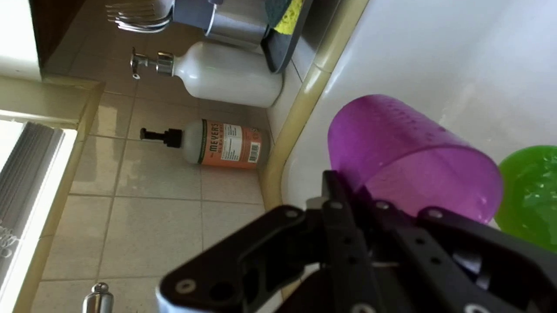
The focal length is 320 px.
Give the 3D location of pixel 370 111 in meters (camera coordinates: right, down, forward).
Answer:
(0.046, -0.024, 0.166)

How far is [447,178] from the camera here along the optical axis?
0.161 meters

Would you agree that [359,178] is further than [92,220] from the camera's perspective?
No

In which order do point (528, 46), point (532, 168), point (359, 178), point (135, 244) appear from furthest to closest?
point (135, 244) > point (528, 46) > point (532, 168) > point (359, 178)

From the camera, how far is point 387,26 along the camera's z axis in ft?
1.132

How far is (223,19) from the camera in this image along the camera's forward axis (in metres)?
0.372

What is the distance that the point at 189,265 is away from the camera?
92mm

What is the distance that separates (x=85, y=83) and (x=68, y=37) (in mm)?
136

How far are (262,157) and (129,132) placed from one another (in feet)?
0.695

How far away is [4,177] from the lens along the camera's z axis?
0.383 m

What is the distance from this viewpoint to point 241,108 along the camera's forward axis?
0.607 meters

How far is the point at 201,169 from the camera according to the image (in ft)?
1.629

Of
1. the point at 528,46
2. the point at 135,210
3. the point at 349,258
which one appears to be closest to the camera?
the point at 349,258

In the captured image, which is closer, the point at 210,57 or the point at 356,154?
the point at 356,154

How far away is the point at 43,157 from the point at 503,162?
52.1 cm

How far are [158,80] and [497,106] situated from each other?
21.25 inches

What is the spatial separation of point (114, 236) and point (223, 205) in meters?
0.144

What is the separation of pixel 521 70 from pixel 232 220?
39.0 centimetres

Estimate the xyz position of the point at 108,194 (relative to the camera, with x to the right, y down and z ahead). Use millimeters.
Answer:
(-226, 48, 419)

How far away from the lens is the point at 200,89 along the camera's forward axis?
17.49 inches

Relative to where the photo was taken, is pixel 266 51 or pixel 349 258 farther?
pixel 266 51

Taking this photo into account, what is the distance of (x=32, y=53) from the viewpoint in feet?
1.552

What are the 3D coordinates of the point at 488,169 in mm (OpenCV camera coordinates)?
(93, 5, 143)
